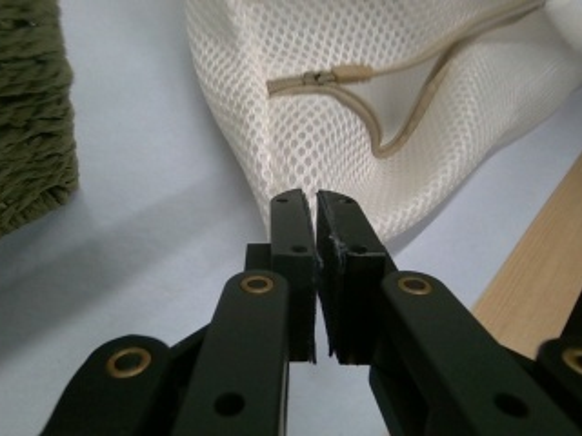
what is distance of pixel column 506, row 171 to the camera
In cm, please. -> Roughly 23.3 cm from the viewpoint.
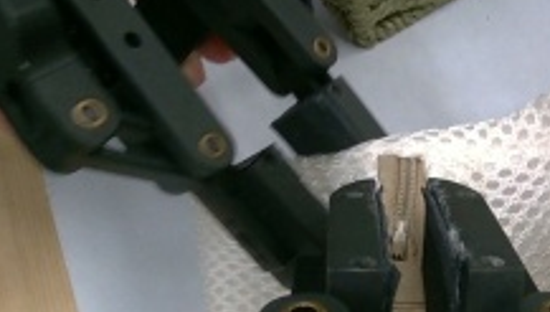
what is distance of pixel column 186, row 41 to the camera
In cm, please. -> Roughly 15.9 cm from the viewpoint.
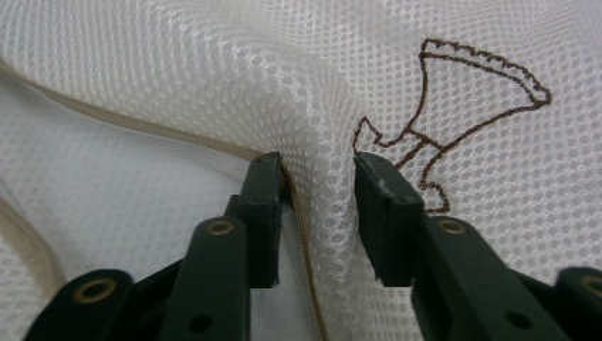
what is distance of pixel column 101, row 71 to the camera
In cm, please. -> Roughly 10.6 cm from the viewpoint.
